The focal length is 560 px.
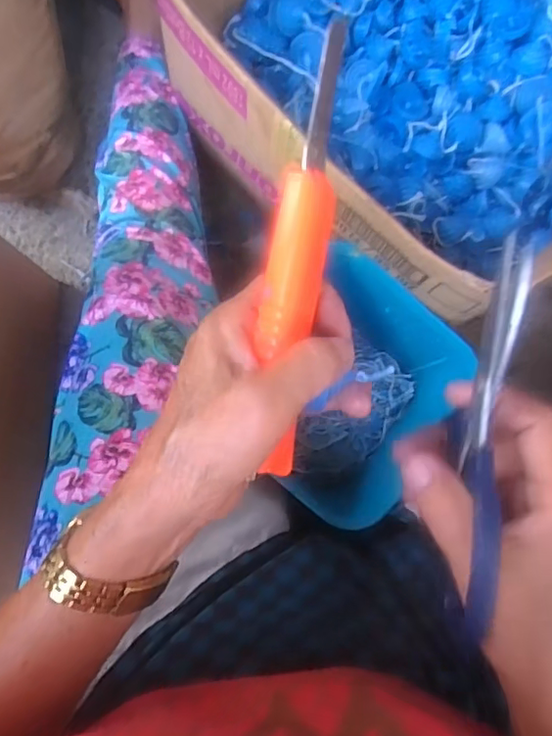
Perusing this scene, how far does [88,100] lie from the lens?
0.682 metres

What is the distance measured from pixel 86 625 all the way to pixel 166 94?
50.6 centimetres

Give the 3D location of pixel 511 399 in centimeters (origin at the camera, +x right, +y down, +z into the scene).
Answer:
(10.6, 1.4, 25.1)

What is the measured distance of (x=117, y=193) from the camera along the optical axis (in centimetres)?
49.8

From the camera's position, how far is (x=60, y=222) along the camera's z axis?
2.162 ft

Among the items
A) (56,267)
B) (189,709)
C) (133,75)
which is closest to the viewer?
(189,709)

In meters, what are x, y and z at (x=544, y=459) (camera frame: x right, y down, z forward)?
(0.115, 0.039, 0.238)

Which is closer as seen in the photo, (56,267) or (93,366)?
(93,366)

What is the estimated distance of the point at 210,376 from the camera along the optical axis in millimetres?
216

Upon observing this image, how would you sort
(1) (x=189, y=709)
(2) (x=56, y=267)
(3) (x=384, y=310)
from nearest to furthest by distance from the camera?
(1) (x=189, y=709), (3) (x=384, y=310), (2) (x=56, y=267)

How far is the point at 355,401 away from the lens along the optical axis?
252mm

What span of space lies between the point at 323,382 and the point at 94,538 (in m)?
0.106

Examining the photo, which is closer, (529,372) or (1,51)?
(1,51)

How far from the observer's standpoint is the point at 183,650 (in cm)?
29.7

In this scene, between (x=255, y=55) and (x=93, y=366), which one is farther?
(x=255, y=55)

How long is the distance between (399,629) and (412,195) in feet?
1.283

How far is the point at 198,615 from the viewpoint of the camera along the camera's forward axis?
0.320 metres

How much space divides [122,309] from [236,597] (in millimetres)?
226

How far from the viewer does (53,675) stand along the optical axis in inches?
9.24

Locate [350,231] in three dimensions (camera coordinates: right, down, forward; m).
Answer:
(0.061, -0.111, 0.452)

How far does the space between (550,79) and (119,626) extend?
600mm

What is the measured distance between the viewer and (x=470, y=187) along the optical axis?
57.3 centimetres
